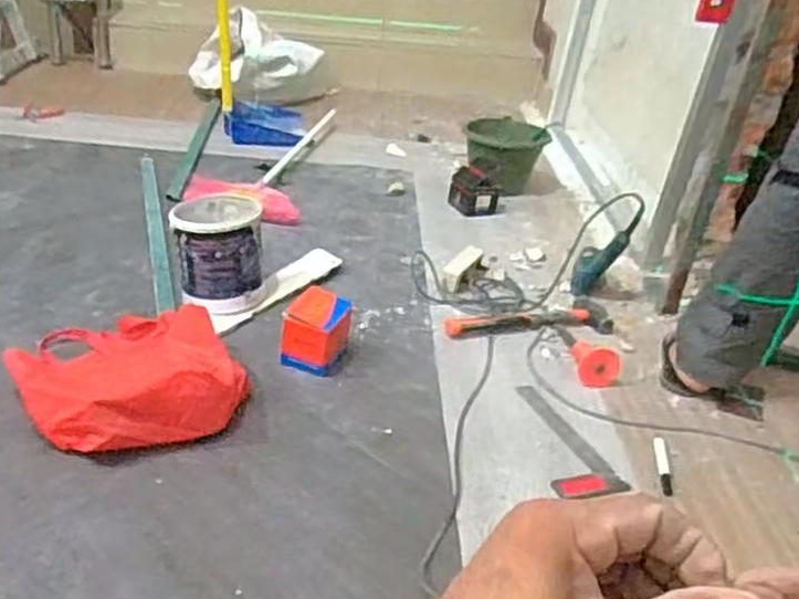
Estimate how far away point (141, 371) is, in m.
1.32
